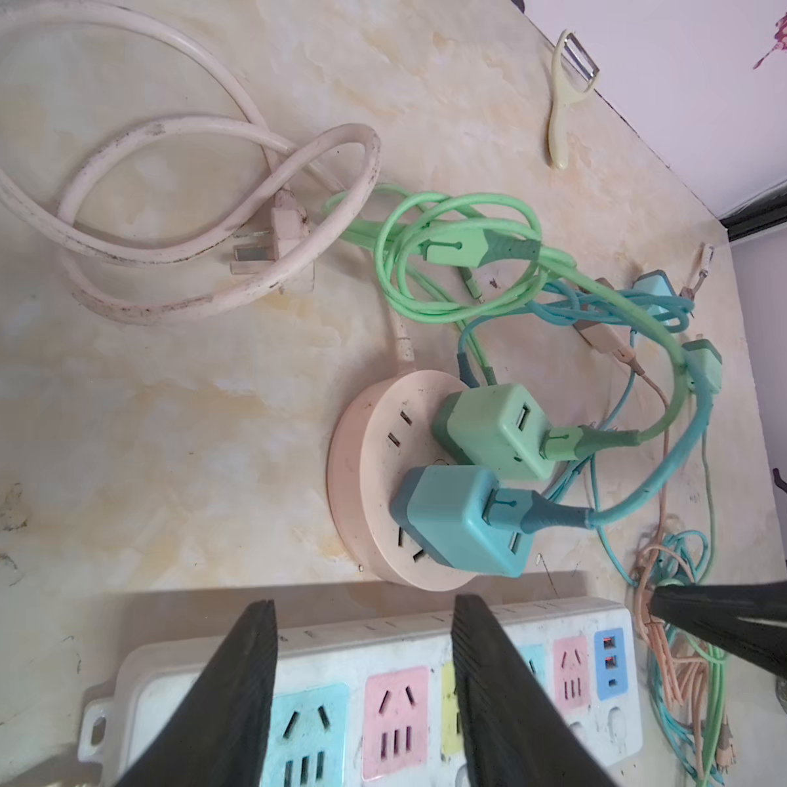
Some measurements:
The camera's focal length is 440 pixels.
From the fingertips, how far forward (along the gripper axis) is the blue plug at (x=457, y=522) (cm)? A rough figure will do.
About 6 cm
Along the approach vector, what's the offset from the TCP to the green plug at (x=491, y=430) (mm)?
About 99 mm
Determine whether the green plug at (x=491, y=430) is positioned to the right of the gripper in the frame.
Yep
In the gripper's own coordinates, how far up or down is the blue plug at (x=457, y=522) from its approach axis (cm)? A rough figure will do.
Down by 3 cm
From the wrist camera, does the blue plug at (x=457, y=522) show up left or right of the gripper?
Right
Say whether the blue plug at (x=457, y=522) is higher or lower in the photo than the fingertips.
Higher
